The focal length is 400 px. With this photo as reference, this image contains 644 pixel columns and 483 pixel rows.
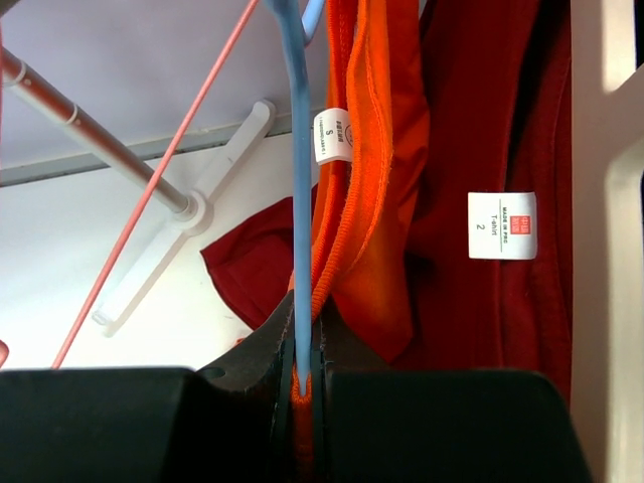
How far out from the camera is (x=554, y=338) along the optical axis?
12.2cm

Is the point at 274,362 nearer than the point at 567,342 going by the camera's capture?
Yes

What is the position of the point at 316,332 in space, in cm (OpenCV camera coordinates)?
(-0.2, 2.2, 9.9)

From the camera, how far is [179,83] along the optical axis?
0.495 m

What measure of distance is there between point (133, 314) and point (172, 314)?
0.176 ft

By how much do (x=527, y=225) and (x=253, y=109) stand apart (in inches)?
18.61

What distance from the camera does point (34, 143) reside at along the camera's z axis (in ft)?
1.825

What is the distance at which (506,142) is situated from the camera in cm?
14.5

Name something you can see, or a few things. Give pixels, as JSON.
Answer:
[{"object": "white tag", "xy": [332, 136]}, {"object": "thin light-blue hanger", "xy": [299, 201]}, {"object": "dark red shirt", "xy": [483, 121]}]

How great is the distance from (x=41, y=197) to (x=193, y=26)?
0.355 meters

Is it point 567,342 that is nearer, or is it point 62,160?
point 567,342

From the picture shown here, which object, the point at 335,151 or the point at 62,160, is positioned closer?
the point at 335,151

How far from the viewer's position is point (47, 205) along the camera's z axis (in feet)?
1.867

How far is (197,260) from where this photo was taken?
524mm

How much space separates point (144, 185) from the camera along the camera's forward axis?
0.410m

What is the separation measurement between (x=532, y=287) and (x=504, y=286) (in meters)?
0.011

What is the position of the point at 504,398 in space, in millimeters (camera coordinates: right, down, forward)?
(15, 13, 32)

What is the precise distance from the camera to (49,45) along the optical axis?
414 millimetres
